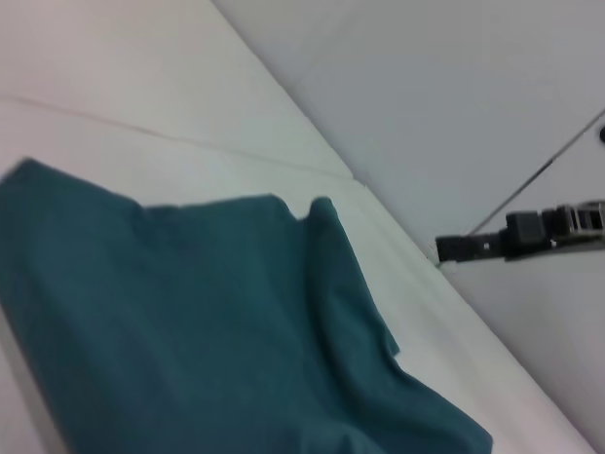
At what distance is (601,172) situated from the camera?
0.770 meters

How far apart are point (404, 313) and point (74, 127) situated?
384mm

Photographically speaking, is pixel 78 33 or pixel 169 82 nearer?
pixel 78 33

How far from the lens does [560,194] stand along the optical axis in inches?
31.23

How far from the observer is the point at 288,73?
3.300 feet

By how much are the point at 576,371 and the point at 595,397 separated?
1.53 inches

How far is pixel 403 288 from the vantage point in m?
0.702

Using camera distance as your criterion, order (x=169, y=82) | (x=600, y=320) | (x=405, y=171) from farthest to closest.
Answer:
(x=405, y=171), (x=600, y=320), (x=169, y=82)

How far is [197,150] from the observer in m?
0.568

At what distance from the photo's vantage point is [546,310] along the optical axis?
2.640ft

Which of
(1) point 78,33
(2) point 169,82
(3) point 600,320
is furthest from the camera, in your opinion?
(3) point 600,320

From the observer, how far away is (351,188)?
86.3 cm

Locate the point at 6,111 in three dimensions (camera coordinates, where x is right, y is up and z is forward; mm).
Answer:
(-197, 77, 397)

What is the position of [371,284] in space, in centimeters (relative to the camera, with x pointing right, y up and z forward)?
(7.4, -6.2, 63.4)

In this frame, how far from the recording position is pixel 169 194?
0.468 metres

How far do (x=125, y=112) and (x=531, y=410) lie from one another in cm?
55.6

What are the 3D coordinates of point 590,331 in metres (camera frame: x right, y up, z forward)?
(0.373, -0.136, 0.779)

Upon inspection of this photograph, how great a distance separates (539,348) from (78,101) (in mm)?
655

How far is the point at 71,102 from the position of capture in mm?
465

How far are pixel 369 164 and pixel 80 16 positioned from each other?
1.577 ft

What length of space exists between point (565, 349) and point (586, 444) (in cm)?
11.9

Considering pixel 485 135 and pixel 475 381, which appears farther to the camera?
pixel 485 135

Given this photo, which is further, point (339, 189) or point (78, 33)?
point (339, 189)
